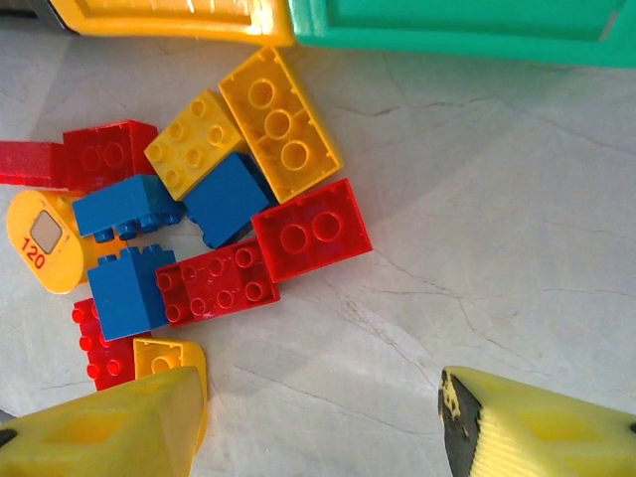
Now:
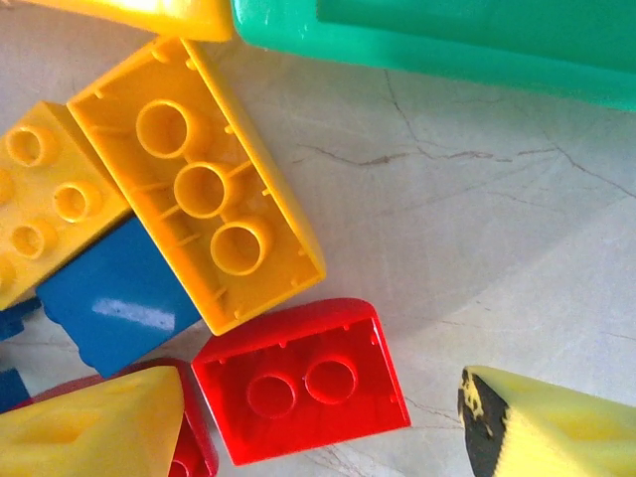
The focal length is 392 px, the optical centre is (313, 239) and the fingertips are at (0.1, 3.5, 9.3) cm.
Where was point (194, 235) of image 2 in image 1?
[273, 152]
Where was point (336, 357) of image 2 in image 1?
[329, 211]
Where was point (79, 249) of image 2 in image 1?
[216, 163]
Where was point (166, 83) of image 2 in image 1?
[264, 71]
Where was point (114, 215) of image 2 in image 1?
[234, 143]
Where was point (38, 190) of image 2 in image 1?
[201, 130]
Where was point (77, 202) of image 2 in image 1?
[217, 135]
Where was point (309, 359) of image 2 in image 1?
[314, 213]
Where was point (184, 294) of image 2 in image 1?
[266, 183]
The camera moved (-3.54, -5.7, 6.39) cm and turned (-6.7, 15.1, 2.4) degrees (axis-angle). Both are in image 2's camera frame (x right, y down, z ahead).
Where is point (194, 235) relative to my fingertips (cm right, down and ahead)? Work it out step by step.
Same point in image 1: (273, 152)
Lens distortion: small
With the camera's turn undone = (273, 152) rotated by (6.7, -15.1, -2.4) degrees = (154, 99)
Shift in y = 99 - 235 = -136 px
Pixels from centre = 99 - 239 = -140 px
Depth = (focal length * move down - pixels from centre * move ahead) / shift = (392 * (-5.7) - (-140) * 6.39) / (-136) = (-2234.4 - (-894.6)) / (-136) = -1339.8 / (-136) = 9.9 cm
Right of the camera = (x - centre x) * depth / focal length = (194 - 313) * 9.9 / 392 = -3.0 cm
Down from the camera = (y - centre y) * depth / focal length = (235 - 239) * 9.9 / 392 = -0.1 cm
Offset = (right, down, depth) - fingertips = (-3.0, -0.1, 9.9) - (0.1, 3.5, 9.3) = (-3.1, -3.6, 0.6) cm
Between the fingers? no
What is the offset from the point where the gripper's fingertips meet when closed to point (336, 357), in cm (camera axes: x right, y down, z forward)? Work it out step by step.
Same point in image 1: (329, 211)
Lens distortion: small
With the camera's turn undone = (329, 211) rotated by (6.7, -15.1, -2.4) degrees = (221, 164)
Shift in y = 164 - 357 = -193 px
Pixels from centre = 164 - 239 = -75 px
Depth = (focal length * move down - pixels from centre * move ahead) / shift = (392 * (-5.7) - (-75) * 6.39) / (-193) = (-2234.4 - (-479.25)) / (-193) = -1755.15 / (-193) = 9.1 cm
Right of the camera = (x - centre x) * depth / focal length = (336 - 313) * 9.1 / 392 = 0.5 cm
Down from the camera = (y - centre y) * depth / focal length = (357 - 239) * 9.1 / 392 = 2.7 cm
Offset = (right, down, depth) - fingertips = (0.5, 2.7, 9.1) - (0.1, 3.5, 9.3) = (0.4, -0.8, -0.2) cm
Between the fingers? yes
